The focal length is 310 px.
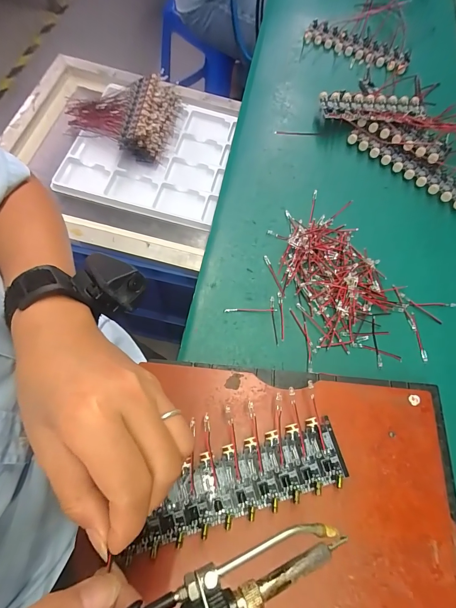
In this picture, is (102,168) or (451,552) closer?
(451,552)

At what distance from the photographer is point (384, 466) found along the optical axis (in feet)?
0.729

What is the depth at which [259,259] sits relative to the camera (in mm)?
322

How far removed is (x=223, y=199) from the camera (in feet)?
1.165

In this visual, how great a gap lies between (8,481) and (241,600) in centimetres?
19.8

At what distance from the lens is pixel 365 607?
19.1 cm

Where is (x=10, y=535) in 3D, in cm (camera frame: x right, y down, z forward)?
(-17.8, 19.1, 25.6)

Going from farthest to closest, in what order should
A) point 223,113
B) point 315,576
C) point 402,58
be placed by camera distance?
point 223,113 → point 402,58 → point 315,576

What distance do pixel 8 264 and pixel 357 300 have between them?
1.006ft

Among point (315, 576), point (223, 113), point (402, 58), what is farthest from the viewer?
point (223, 113)

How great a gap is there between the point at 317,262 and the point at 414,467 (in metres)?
0.187

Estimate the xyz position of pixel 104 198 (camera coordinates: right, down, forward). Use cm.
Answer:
(-21.7, -18.6, 55.1)

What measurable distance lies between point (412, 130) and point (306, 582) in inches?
18.05

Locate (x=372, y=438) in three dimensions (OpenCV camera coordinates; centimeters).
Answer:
(10.6, 9.9, 22.9)

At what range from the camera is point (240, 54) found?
35.03 inches

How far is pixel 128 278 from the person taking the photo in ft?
0.744

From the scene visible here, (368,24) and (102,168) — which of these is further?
(102,168)

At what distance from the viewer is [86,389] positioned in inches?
5.92

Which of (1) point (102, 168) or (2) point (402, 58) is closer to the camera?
(2) point (402, 58)

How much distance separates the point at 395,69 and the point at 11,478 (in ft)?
2.106

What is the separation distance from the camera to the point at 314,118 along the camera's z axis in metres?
0.402

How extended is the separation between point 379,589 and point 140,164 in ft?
2.111

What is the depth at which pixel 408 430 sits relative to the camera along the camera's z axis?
0.762ft
